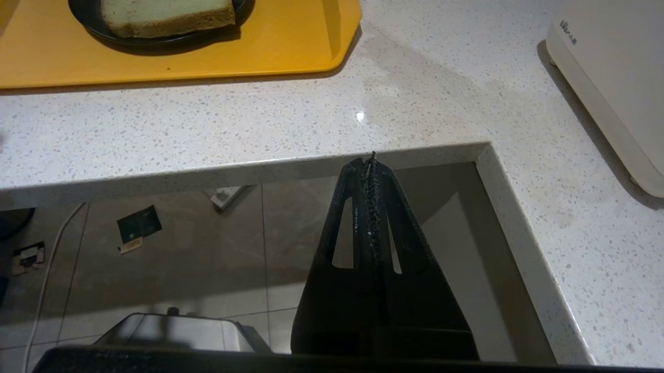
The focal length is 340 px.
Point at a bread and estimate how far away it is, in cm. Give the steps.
Location: (139, 18)
Edges: (103, 18), (234, 18)
Apparent span = 234 - 103 = 131 px
Physical span ≈ 12.8 cm
Depth = focal length × physical span / apparent span = 340 × 12.8 / 131 = 33.2 cm
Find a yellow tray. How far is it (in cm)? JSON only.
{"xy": [298, 31], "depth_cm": 38.9}
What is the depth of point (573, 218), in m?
0.301
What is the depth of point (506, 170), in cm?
31.8
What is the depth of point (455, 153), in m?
0.340
